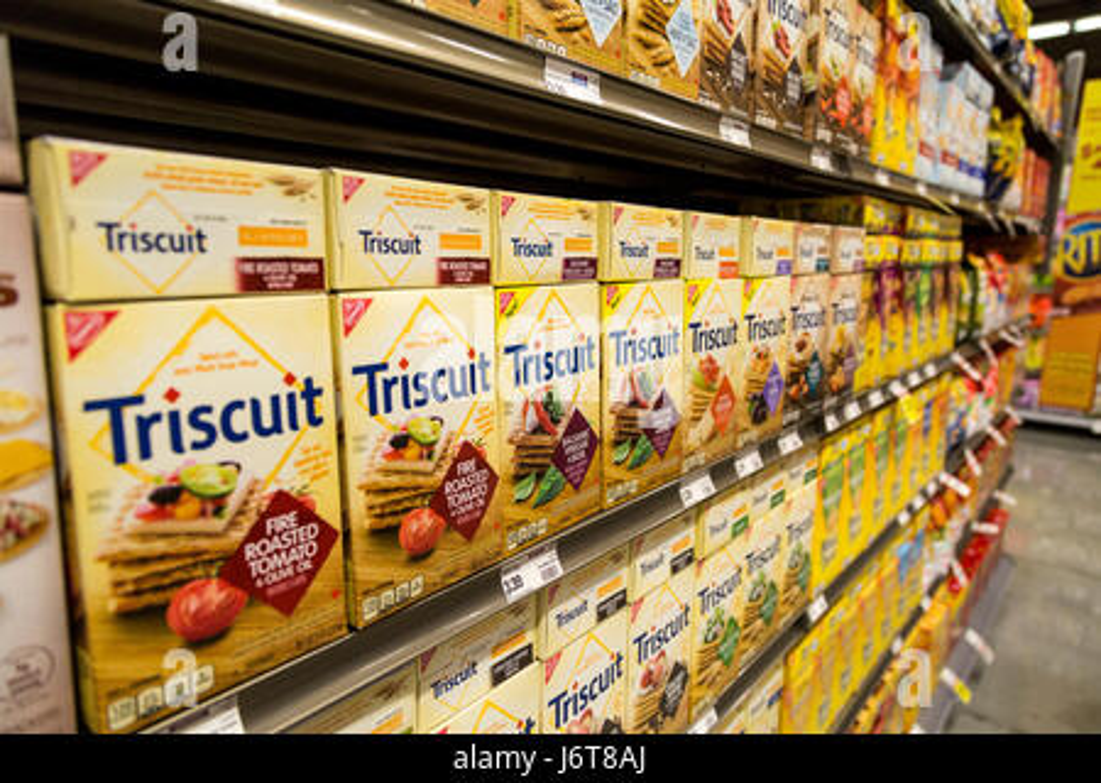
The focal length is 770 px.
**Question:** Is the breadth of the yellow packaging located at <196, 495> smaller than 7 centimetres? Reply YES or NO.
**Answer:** NO

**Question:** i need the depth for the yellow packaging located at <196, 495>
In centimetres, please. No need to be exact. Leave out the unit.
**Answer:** 36

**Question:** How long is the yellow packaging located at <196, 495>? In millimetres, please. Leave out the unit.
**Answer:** 190

